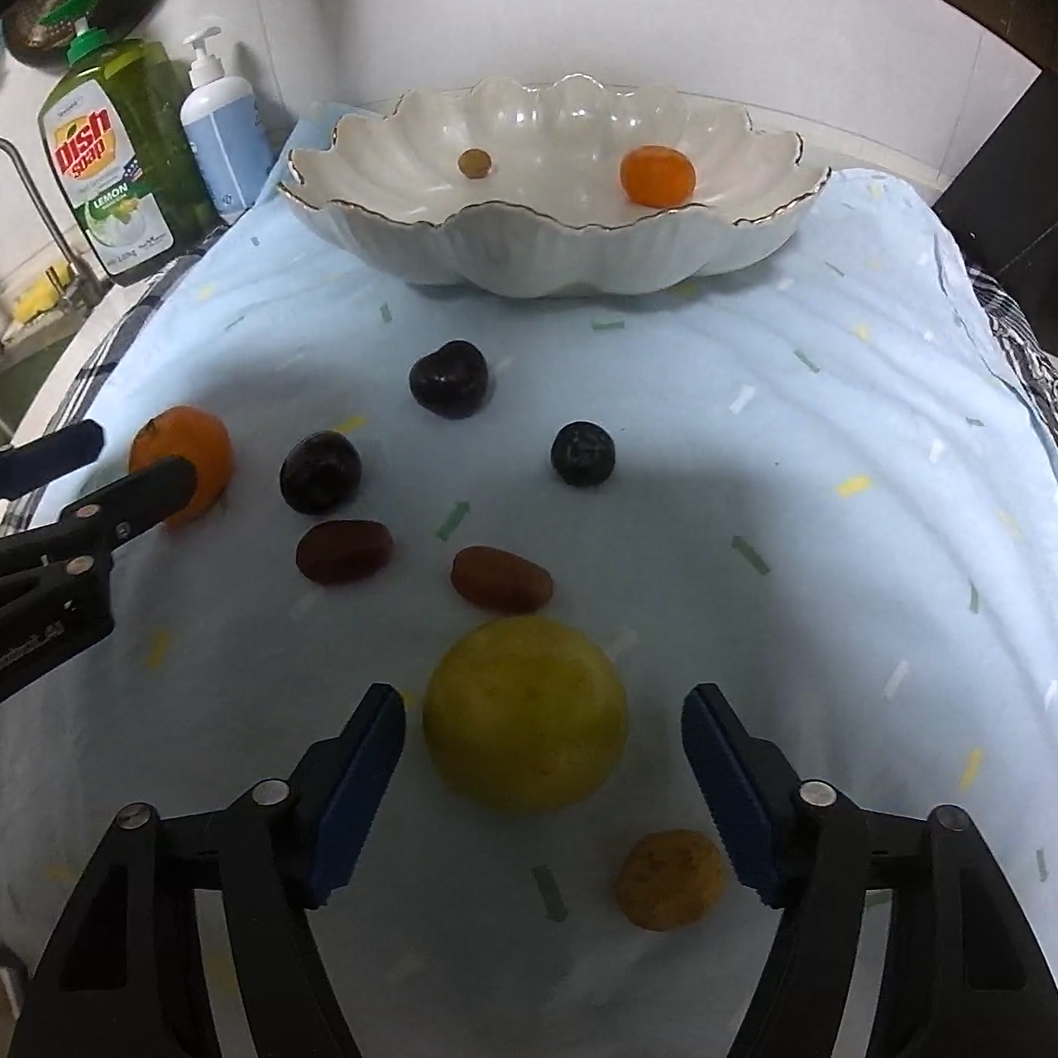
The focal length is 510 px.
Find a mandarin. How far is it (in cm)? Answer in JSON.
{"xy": [201, 438], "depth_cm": 15.4}
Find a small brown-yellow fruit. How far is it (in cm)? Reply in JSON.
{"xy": [671, 878], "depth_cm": 9.8}
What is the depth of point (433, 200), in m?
0.261
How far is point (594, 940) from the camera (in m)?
0.105
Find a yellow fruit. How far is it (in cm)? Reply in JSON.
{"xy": [526, 713], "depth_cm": 9.3}
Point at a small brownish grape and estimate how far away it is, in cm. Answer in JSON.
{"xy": [475, 163], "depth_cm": 26.7}
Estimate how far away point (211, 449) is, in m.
0.157
